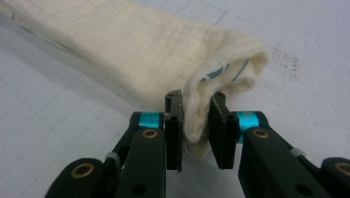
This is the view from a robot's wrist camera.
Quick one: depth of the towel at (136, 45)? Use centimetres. 13.3 cm
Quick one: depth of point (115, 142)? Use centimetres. 11.1 cm
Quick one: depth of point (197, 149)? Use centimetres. 9.2 cm
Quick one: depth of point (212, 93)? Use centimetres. 9.5 cm
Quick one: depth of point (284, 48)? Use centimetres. 13.8 cm
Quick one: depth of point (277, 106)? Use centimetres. 11.4 cm
